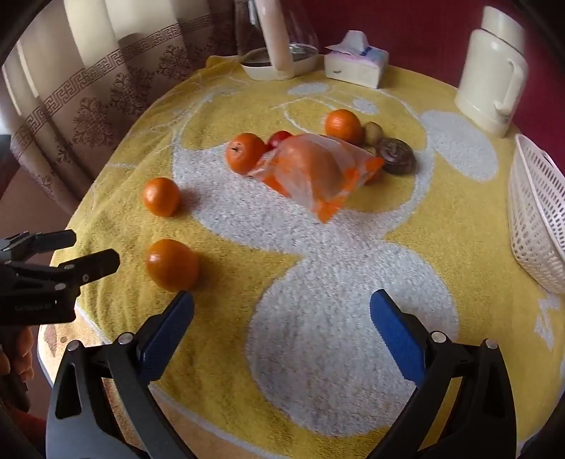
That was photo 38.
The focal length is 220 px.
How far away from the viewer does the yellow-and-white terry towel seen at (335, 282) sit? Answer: roughly 0.134 metres
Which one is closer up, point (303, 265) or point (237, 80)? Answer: point (303, 265)
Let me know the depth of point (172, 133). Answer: roughly 0.234 metres
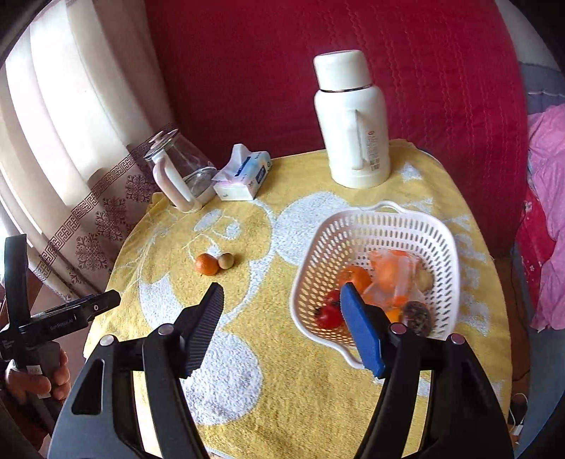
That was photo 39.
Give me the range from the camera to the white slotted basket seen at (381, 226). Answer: roughly 0.249 metres
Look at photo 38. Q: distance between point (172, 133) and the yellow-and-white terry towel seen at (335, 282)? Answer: roughly 0.255 metres
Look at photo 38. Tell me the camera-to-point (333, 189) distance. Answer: roughly 0.125 metres
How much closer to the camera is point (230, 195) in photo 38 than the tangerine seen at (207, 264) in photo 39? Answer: 0.157 metres
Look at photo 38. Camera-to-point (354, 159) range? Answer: roughly 0.133 metres
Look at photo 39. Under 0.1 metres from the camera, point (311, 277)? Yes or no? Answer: no
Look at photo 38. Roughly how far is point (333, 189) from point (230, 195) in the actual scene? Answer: roughly 0.090 metres
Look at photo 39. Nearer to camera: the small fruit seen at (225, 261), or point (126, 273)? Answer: the small fruit seen at (225, 261)
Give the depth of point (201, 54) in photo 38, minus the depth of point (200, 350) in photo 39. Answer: 0.486 metres
